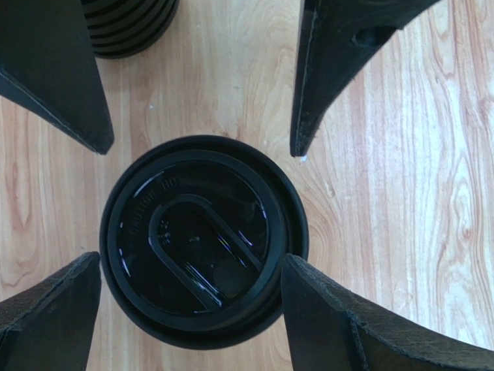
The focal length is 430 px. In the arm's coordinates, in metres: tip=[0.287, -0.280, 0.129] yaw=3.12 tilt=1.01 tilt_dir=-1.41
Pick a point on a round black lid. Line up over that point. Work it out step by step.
Round black lid: pixel (203, 241)
Spot straight below the gripper: (197, 267)
Error right in the picture ~ 0.002 m
Error up in the picture ~ 0.010 m
Picture right, in the arm's axes = (cos(yaw), sin(yaw)) = (cos(3.12), sin(3.12)) = (-1.000, 0.022)
Picture up, in the arm's axes = (-sin(yaw), cos(yaw)) = (-0.022, -1.000)
Move = error right * picture right + error up * picture up = 0.002 * (-1.000, 0.022) + 0.010 * (-0.022, -1.000) = (-0.002, -0.010) m
Goal = tip + move = (0.287, -0.280) + (-0.002, -0.010) = (0.285, -0.290) m
Length of the move = sqrt((-0.002)**2 + (-0.010)**2) = 0.010 m
Lined up before the move (within 0.02 m)? 0.010 < 0.02, so yes
